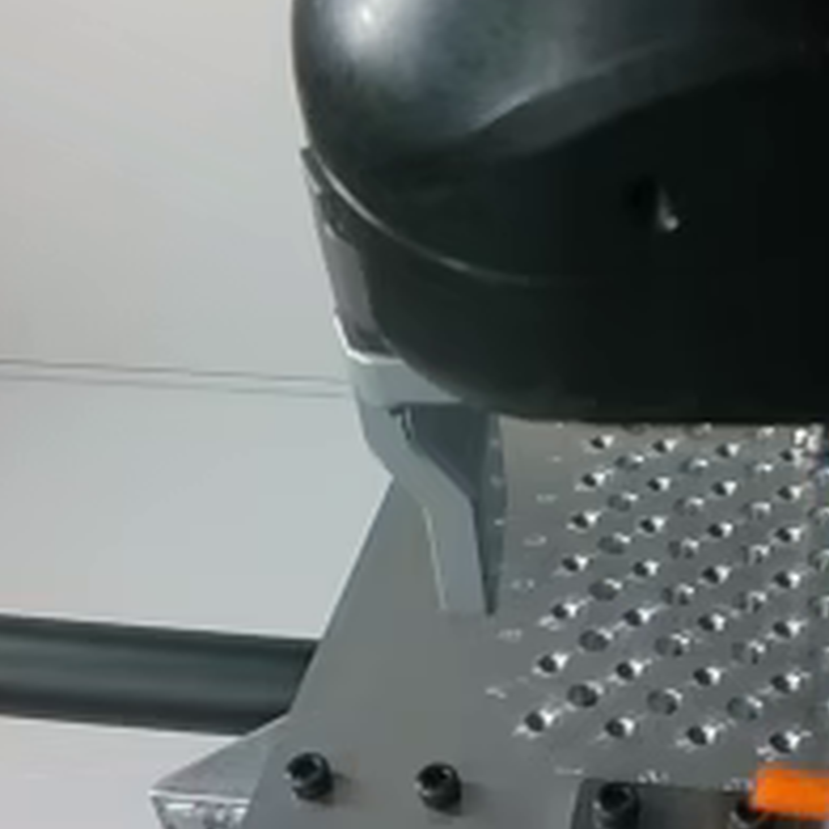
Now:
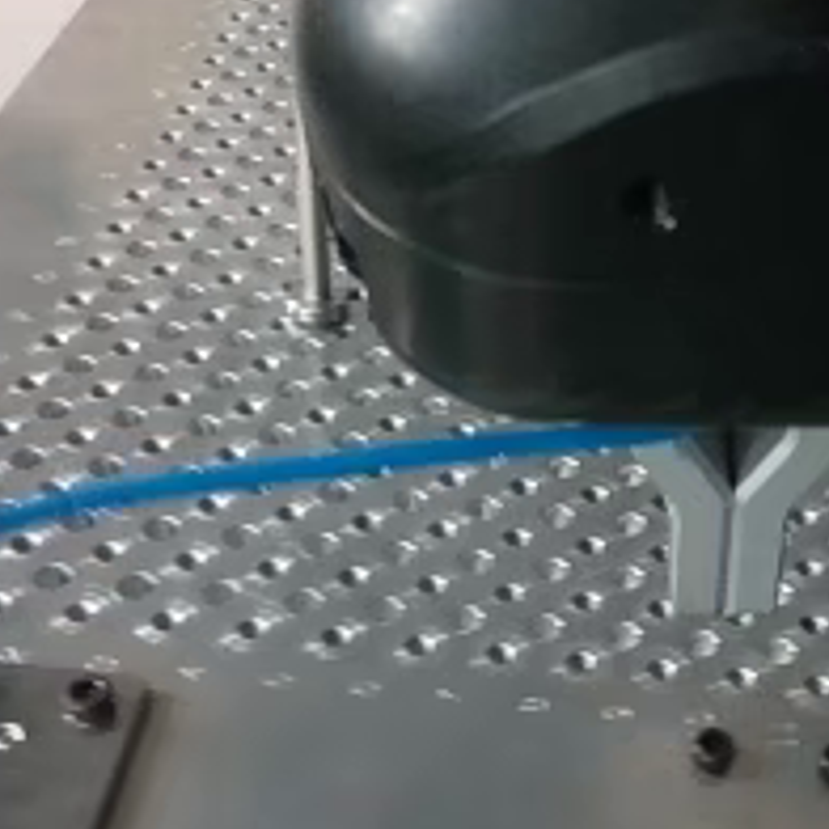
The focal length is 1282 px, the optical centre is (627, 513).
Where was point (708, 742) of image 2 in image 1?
out of view
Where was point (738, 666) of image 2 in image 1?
out of view
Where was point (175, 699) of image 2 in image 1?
[820, 822]
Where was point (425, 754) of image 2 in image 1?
out of view
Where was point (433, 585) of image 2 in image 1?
out of view
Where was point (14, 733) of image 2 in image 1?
out of view
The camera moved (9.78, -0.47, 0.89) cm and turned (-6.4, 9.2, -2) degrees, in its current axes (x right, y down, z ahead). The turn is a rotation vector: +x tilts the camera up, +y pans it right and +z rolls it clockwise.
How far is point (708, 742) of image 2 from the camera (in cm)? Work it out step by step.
Same point in image 1: out of view, so can't triangulate
Estimated depth ≈ 30.2 cm
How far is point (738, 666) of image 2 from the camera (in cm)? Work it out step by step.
Same point in image 1: out of view, so can't triangulate
Estimated depth ≈ 32.3 cm
